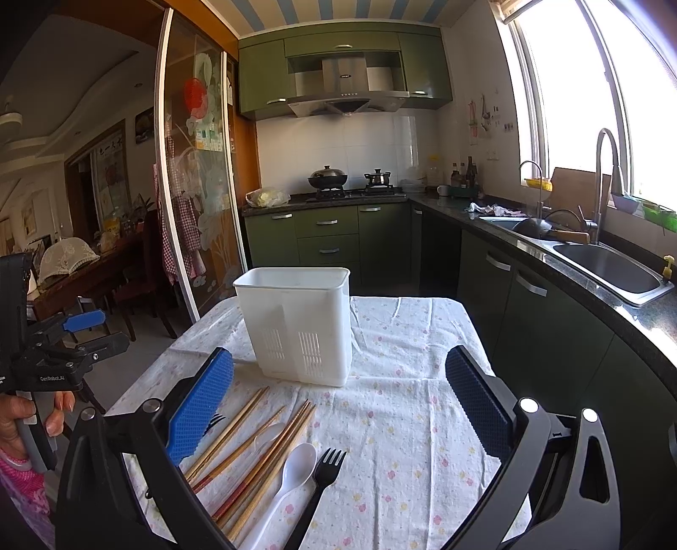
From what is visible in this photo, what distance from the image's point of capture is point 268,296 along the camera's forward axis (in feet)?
0.992

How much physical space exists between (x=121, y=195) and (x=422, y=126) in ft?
11.606

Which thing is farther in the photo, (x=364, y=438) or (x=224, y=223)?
(x=224, y=223)

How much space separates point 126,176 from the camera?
2229 millimetres

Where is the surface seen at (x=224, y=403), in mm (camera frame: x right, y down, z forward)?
(-162, 179, 321)

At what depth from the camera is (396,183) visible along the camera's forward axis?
2283 millimetres

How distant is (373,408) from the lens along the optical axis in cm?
30.1

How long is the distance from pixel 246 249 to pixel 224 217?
1.344 feet

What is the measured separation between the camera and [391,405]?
30.5 centimetres

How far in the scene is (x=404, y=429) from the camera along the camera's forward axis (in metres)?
0.268

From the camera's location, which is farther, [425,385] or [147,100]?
[147,100]

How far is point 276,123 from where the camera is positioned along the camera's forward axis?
2080 mm

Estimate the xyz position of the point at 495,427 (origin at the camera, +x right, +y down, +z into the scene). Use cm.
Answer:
(5.1, 4.7, 6.2)

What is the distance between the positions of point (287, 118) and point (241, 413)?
2.458 meters

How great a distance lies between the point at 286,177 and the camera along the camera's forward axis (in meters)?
2.277

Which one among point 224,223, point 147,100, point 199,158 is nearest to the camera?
point 199,158

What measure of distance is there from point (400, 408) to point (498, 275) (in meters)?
0.643
